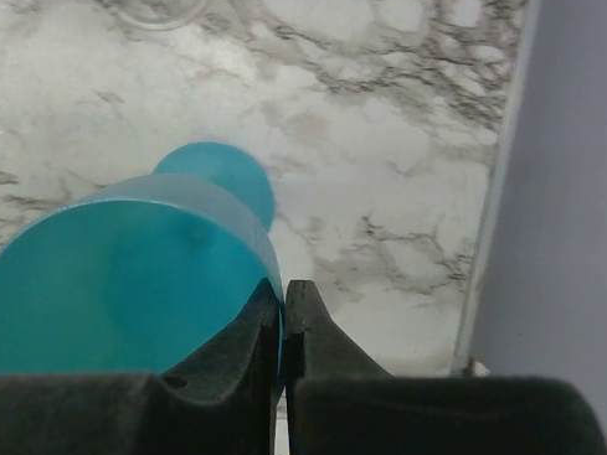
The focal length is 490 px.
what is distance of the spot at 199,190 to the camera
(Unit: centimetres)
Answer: 14.7
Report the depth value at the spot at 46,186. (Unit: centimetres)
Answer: 26.9
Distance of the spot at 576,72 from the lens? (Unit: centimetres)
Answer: 31.8
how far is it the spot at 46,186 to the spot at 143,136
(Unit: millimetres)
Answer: 59
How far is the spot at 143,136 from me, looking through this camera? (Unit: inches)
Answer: 10.9
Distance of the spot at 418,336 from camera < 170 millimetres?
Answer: no
